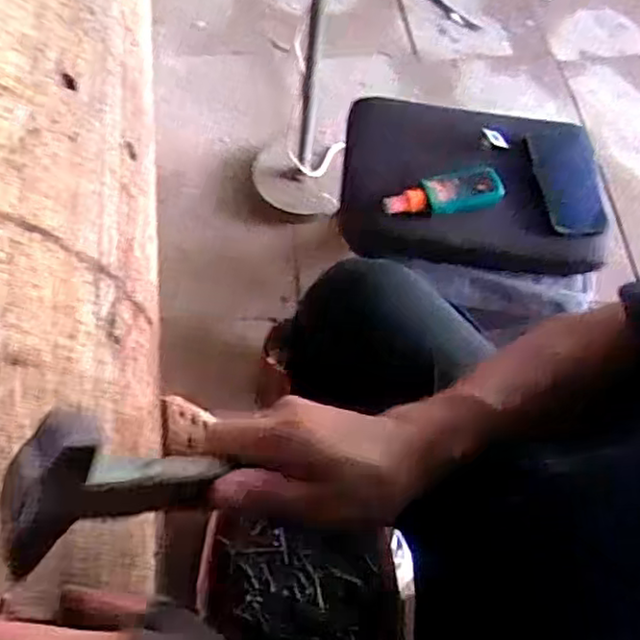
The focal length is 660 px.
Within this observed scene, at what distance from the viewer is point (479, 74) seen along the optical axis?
134.8cm

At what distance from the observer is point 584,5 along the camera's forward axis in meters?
1.465

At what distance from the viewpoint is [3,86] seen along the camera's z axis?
451 millimetres

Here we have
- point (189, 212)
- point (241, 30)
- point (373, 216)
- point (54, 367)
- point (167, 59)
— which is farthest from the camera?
point (241, 30)

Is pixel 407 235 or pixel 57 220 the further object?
pixel 407 235

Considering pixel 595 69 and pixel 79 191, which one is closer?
pixel 79 191

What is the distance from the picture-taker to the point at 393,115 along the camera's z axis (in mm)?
928

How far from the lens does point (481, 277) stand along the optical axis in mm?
852

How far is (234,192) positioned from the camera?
3.871 ft

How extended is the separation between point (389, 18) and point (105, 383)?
47.14 inches

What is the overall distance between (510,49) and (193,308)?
2.921 ft

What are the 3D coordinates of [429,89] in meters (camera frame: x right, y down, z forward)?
(0.229, -0.484, 1.394)

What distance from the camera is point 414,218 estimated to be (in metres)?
0.837

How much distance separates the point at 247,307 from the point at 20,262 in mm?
669

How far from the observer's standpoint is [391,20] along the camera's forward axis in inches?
54.92

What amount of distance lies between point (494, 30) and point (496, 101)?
0.204 metres

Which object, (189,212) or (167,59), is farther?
(167,59)

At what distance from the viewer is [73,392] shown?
41.6cm

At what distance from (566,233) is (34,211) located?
645 mm

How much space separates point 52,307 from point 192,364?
1.940ft

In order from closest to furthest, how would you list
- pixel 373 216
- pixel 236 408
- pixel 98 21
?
pixel 98 21 < pixel 373 216 < pixel 236 408

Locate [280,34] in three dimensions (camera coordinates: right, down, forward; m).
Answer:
(-0.083, -0.598, 1.388)

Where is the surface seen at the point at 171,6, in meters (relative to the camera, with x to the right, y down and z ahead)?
(-0.289, -0.611, 1.291)
